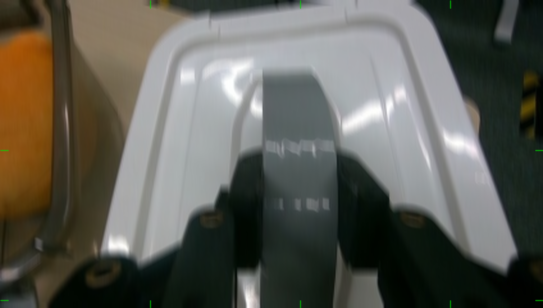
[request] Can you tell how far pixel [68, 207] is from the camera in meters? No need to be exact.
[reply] 0.15 m
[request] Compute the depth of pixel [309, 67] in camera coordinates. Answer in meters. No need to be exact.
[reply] 0.16 m
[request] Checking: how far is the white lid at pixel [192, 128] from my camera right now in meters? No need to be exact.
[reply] 0.16 m
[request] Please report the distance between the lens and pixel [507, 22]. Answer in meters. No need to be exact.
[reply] 1.36 m
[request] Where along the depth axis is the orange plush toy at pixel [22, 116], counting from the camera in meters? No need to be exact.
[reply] 0.20 m
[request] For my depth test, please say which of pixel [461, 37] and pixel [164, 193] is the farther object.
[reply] pixel [461, 37]
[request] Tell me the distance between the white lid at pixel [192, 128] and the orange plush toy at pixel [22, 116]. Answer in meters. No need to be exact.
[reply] 0.15 m
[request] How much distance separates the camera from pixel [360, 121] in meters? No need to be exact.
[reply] 0.14 m
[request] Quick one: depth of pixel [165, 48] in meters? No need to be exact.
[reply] 0.18 m
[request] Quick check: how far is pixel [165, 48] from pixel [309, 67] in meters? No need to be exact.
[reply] 0.10 m
